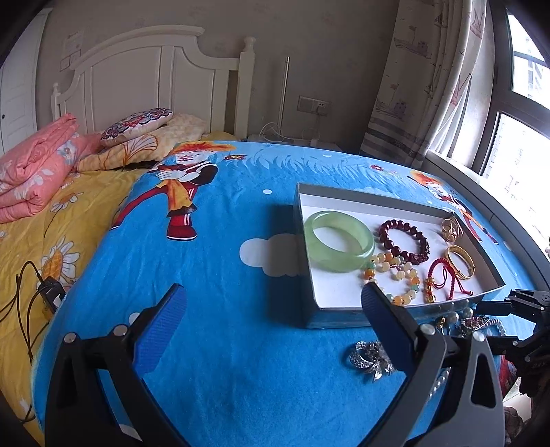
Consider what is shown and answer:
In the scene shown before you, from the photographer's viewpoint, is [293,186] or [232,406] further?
[293,186]

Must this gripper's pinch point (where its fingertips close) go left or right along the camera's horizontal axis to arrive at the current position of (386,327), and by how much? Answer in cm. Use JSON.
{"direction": "right", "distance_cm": 5.0}

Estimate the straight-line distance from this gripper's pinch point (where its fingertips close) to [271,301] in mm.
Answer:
40

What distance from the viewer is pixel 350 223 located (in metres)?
0.227

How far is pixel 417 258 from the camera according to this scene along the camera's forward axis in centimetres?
20.1

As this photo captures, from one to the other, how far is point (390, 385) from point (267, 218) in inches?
8.29

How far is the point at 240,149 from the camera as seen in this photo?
424mm

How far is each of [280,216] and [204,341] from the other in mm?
166

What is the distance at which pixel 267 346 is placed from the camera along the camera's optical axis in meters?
0.131

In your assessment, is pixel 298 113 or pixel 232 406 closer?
pixel 232 406

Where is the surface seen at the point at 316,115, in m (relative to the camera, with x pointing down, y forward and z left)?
(-0.620, 1.055, -0.233)

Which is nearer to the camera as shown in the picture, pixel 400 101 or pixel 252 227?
pixel 252 227

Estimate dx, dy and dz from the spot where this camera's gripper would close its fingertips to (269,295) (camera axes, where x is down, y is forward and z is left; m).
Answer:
(0.021, 0.035, 0.004)

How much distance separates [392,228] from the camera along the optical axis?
0.840 ft

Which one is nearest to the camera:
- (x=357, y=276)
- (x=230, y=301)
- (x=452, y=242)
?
(x=230, y=301)

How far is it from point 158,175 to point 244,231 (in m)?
0.197

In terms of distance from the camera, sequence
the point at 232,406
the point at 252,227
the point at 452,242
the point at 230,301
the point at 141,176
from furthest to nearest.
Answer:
the point at 141,176
the point at 452,242
the point at 252,227
the point at 230,301
the point at 232,406

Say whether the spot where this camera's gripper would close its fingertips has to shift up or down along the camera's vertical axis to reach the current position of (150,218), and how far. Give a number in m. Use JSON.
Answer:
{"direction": "up", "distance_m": 0.044}

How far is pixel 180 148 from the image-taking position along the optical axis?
40.6 cm

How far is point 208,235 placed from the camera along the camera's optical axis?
0.212 metres

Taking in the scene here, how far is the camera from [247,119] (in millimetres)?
1026

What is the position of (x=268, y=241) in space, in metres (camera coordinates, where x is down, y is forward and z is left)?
(0.015, 0.216, 0.006)

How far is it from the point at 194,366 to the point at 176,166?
322 millimetres

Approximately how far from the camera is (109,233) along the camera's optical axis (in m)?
0.189

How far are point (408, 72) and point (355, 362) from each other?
108.3 cm

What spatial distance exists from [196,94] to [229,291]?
1130 millimetres

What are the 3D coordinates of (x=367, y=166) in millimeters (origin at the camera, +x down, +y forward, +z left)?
(-140, 451, -219)
